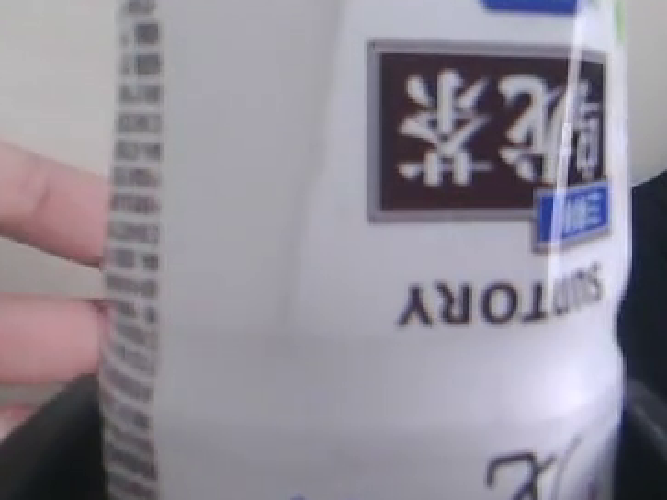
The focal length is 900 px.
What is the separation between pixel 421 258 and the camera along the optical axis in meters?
0.082

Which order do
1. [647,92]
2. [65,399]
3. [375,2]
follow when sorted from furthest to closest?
[647,92] > [65,399] > [375,2]

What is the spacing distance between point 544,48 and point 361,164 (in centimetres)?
2.1

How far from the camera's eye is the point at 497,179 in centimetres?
8.3

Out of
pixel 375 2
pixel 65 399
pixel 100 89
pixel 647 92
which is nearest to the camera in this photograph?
pixel 375 2

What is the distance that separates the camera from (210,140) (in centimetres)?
8.2

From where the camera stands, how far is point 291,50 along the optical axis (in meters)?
0.080

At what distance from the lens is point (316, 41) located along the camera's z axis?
0.080 meters

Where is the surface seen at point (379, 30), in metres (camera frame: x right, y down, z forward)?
(0.004, -0.020, 0.080)

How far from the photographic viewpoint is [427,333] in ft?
0.271

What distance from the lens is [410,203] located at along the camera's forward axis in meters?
0.082

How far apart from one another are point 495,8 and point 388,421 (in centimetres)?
3.9

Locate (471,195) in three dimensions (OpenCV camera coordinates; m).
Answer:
(0.013, -0.005, 0.083)

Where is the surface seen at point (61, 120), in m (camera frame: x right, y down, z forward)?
(-0.092, -0.044, 0.307)

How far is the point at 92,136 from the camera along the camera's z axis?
1.022ft

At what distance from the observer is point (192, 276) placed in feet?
0.273

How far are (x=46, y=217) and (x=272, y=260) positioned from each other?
0.099m

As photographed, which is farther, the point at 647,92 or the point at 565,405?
the point at 647,92

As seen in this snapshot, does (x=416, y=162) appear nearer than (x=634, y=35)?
Yes

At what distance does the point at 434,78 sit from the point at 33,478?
0.053 m

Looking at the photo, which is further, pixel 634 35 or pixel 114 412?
pixel 634 35

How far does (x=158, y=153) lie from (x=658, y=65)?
1.624ft
